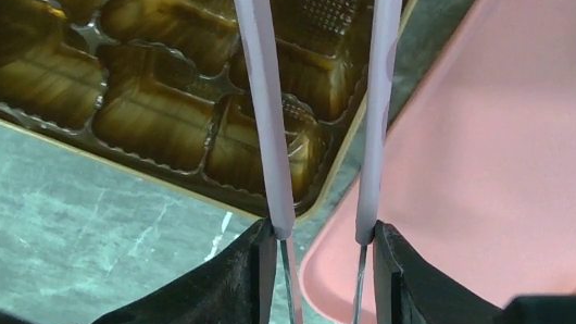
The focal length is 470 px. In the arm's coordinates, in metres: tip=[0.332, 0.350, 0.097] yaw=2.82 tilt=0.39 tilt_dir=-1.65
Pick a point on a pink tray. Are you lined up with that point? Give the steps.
Pink tray: at (538, 154)
Going straight down, the gripper lands at: (336, 187)
Offset right in the picture ~ 0.088 m
Offset up in the picture ~ -0.011 m (as if seen from straight overhead; perspective puts the point's pixel above the landing spot)
Picture right, in the arm's axes = (cos(yaw), sin(yaw)) = (cos(2.82), sin(2.82)) = (-0.949, 0.316)
Picture up, in the arm's axes = (-sin(yaw), cos(yaw)) = (-0.316, -0.949)
Move = offset right * picture right + offset up * picture up = 0.088 * (-0.949, 0.316) + (-0.011) * (-0.316, -0.949) = (-0.080, 0.038) m
New position = tip + move = (0.332, 0.350) + (-0.080, 0.038) = (0.252, 0.388) m
Length of the move = sqrt((-0.080)**2 + 0.038**2) = 0.089 m
Lined up (within 0.02 m)? 0.089 >= 0.02, so no
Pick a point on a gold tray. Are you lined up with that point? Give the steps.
Gold tray: at (126, 26)
Going straight down, the gripper lands at: (336, 187)
Offset right in the picture ~ -0.072 m
Offset up in the picture ~ 0.056 m
Picture right, in the arm's axes = (cos(yaw), sin(yaw)) = (cos(2.82), sin(2.82)) = (-0.949, 0.316)
Picture up, in the arm's axes = (-sin(yaw), cos(yaw)) = (-0.316, -0.949)
Move = offset right * picture right + offset up * picture up = -0.072 * (-0.949, 0.316) + 0.056 * (-0.316, -0.949) = (0.051, -0.076) m
New position = tip + move = (0.332, 0.350) + (0.051, -0.076) = (0.383, 0.274) m
Length of the move = sqrt(0.051**2 + (-0.076)**2) = 0.092 m
Lined up (within 0.02 m)? 0.092 >= 0.02, so no
